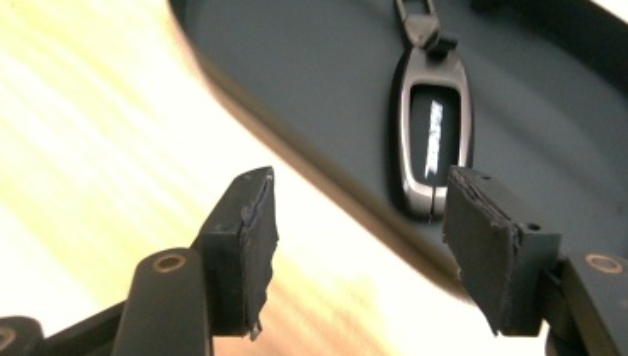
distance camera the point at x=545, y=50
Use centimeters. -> 20.6 cm
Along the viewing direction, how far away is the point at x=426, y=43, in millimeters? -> 190 mm
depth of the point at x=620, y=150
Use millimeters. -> 187 mm
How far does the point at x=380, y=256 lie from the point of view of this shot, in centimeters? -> 17.3 cm
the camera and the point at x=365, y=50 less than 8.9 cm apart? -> no
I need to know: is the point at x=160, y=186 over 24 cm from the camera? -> no
